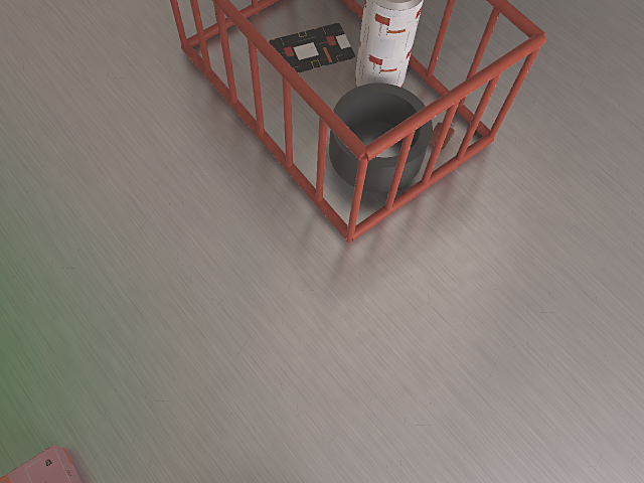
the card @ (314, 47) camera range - 67.0 cm
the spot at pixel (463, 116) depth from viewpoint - 63.0 cm
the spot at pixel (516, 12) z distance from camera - 49.4 cm
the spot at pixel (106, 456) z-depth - 48.8 cm
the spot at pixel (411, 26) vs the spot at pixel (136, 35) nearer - the spot at pixel (411, 26)
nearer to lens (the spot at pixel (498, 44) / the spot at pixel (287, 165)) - the spot at pixel (287, 165)
